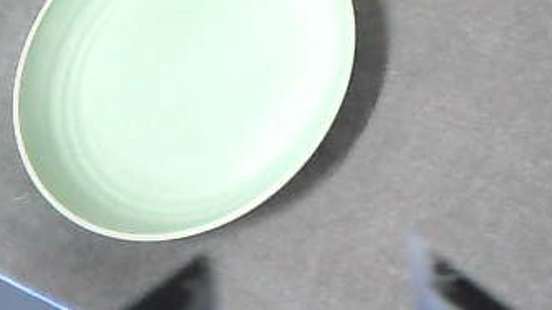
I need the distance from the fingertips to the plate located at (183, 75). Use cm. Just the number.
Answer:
29.4
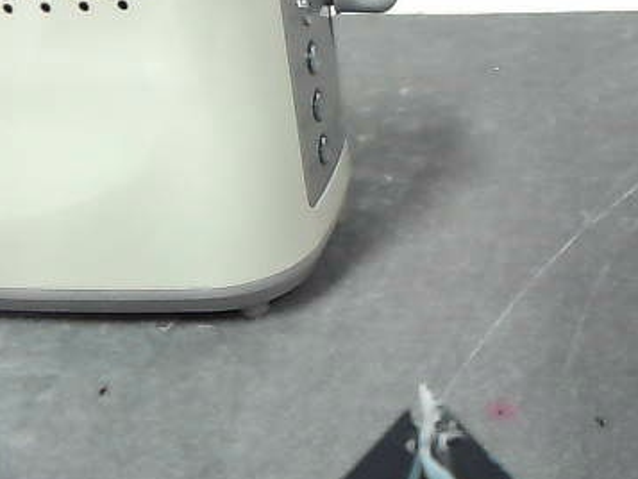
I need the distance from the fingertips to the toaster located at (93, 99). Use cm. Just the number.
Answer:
21.6
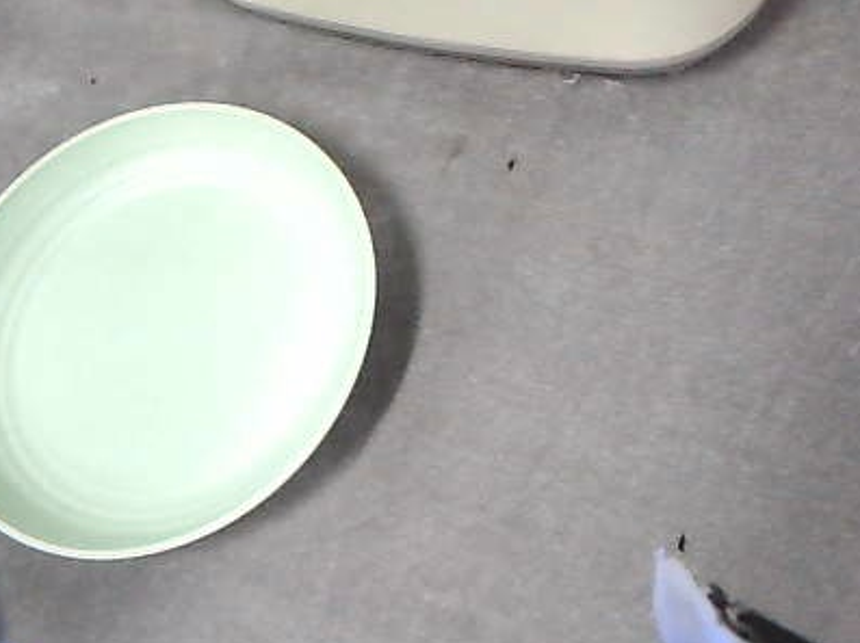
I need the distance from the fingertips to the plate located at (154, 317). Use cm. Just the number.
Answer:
29.3
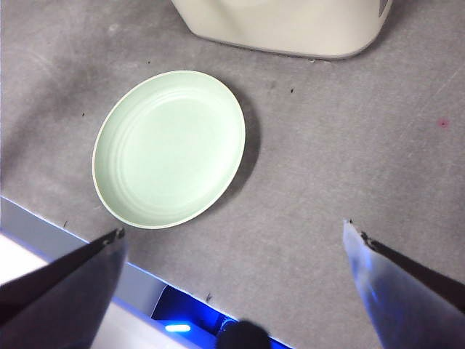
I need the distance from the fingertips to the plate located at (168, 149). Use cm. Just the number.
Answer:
28.4
